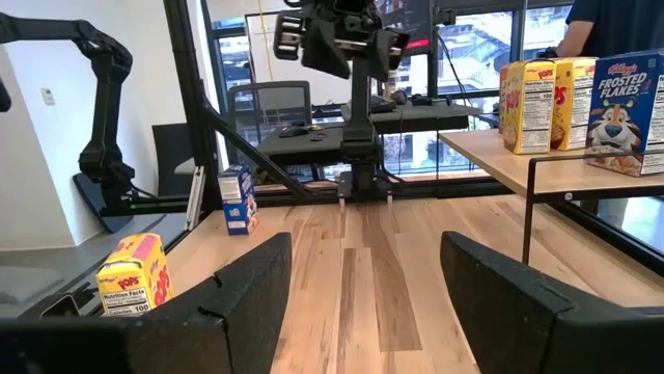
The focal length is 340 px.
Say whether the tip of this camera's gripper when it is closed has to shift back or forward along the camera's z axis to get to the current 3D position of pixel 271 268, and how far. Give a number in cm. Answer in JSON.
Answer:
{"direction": "back", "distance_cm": 2.6}

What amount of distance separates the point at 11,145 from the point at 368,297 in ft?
10.68

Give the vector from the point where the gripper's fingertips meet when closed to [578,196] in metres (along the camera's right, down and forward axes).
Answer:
(0.226, -0.009, 0.221)

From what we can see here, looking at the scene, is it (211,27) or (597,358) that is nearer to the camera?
(597,358)

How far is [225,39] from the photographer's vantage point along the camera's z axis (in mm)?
3415

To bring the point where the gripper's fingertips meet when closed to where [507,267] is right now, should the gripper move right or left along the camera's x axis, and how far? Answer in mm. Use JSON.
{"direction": "right", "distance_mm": 28}

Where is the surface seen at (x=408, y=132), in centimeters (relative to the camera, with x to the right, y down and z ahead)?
(23.7, -18.7, 114.8)

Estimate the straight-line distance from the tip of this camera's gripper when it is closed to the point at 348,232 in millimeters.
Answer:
524

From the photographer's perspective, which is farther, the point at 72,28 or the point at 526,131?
the point at 72,28

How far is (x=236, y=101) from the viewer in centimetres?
198.2

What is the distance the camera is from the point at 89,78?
2942mm

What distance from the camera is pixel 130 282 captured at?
1.005 feet

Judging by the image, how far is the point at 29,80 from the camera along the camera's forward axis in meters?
2.43

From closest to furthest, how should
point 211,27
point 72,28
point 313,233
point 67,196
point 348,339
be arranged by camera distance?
point 348,339 → point 313,233 → point 72,28 → point 67,196 → point 211,27

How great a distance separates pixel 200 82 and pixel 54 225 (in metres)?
2.89

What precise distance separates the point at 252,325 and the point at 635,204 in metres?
0.75

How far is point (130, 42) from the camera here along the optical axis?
3219 mm

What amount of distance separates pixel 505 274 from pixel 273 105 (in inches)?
77.28

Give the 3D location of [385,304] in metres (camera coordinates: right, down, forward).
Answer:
(0.058, 0.146, 0.420)

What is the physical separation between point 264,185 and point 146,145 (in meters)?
3.24

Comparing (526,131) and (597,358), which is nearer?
(597,358)

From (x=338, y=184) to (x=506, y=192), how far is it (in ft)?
1.27

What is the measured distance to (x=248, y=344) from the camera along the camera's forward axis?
7.1cm

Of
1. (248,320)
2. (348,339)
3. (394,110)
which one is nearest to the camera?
(248,320)

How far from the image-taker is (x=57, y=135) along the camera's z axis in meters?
2.63

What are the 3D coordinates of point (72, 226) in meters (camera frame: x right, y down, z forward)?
(-2.195, 0.324, 2.741)

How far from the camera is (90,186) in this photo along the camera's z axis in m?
2.89
